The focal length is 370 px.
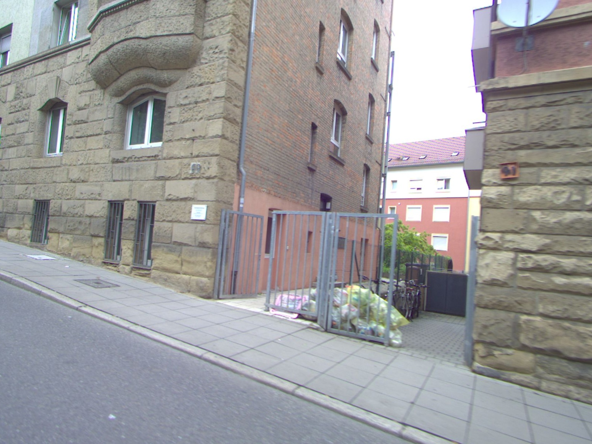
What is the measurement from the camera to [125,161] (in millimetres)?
8937

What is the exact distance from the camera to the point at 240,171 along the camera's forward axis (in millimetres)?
8135

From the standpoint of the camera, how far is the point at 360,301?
6.14 metres

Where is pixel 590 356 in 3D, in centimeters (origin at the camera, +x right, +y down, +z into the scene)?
(347, 153, 449)

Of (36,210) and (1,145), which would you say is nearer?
(36,210)

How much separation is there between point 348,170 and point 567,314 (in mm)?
10557

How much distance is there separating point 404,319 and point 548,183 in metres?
6.70

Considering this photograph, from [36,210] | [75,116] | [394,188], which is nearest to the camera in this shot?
[75,116]

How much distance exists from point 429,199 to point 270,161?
110ft

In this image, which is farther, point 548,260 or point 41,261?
point 41,261

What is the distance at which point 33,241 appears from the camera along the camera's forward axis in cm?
1076

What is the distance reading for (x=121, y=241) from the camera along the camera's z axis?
870 cm

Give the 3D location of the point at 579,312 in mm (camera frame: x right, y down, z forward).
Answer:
(3432, 1055, 4615)

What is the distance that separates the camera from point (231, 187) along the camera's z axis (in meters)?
7.92

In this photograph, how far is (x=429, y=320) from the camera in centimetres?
1290

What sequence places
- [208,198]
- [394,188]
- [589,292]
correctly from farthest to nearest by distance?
[394,188]
[208,198]
[589,292]

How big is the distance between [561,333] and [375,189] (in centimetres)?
1371

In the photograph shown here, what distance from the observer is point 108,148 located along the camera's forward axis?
9316 mm

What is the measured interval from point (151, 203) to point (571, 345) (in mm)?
7951

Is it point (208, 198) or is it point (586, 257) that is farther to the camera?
point (208, 198)

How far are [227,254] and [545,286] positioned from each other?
5535mm

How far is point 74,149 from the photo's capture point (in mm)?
10026

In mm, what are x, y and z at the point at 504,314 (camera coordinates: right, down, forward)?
(2738, 1183, 4965)
